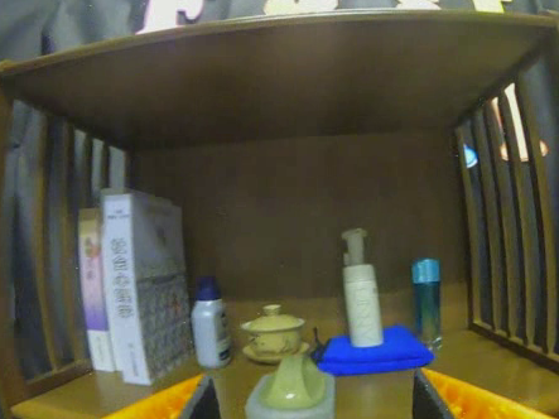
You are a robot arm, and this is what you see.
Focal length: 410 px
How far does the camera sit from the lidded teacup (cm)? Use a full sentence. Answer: The camera is separated from the lidded teacup by 48.6 cm.
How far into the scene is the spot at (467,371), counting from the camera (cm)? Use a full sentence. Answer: In this image, the depth of the spot at (467,371) is roughly 38.7 cm.
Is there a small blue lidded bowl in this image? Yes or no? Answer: no
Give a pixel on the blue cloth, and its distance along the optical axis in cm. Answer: (371,352), 45.5 cm
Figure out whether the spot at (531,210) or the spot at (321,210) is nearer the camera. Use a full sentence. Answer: When the spot at (321,210) and the spot at (531,210) are compared by distance to the camera, the closer is the spot at (531,210).
